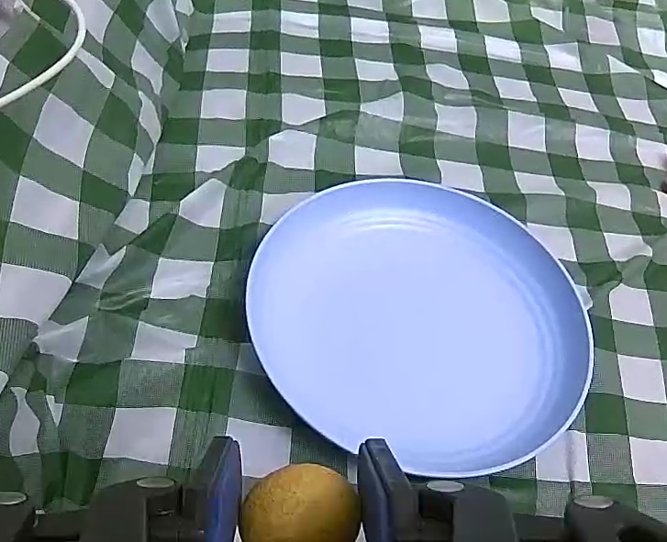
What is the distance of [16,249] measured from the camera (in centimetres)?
26.7

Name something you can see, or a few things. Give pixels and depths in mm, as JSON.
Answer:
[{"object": "light blue plate", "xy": [416, 319], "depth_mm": 390}, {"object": "yellow-brown round fruit", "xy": [301, 518], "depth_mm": 119}]

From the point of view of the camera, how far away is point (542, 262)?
41.0 centimetres

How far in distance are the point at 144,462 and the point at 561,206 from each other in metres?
0.336

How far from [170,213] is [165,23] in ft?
0.530

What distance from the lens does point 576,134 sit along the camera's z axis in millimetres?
528

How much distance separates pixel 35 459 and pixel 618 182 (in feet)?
1.481

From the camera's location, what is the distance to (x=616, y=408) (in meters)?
0.376

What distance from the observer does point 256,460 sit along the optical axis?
0.322 metres

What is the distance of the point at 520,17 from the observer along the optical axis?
1.999ft

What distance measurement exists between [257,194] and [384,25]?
24.5 cm

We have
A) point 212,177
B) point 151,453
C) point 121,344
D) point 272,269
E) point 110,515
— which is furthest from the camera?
point 212,177

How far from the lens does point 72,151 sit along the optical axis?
331 millimetres

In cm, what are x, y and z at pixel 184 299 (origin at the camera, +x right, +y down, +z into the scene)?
(-8.3, 1.6, 37.6)

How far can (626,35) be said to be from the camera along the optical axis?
2.034ft

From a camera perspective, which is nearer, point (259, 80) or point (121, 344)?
point (121, 344)

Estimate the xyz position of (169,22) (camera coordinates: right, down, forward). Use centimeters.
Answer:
(-11.8, -18.2, 46.5)

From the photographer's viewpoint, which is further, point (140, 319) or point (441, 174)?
point (441, 174)
